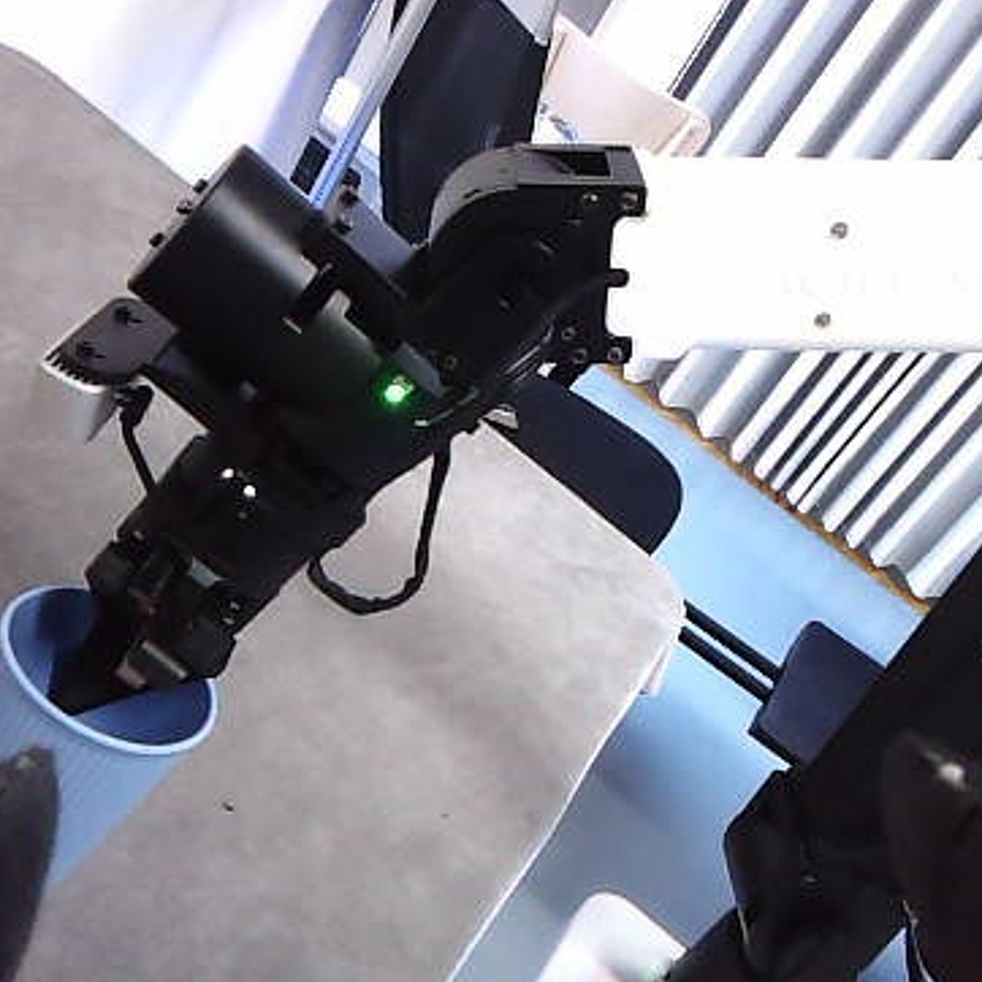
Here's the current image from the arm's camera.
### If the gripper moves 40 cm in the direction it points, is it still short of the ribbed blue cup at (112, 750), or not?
no

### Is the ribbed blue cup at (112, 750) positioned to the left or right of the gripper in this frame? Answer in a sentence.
With respect to the fingers, the ribbed blue cup at (112, 750) is located on the left.

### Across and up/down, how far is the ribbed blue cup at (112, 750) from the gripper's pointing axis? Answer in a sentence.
Aligning the claw with the ribbed blue cup at (112, 750) in the gripper frame takes 11.6 cm left and 13.2 cm down.

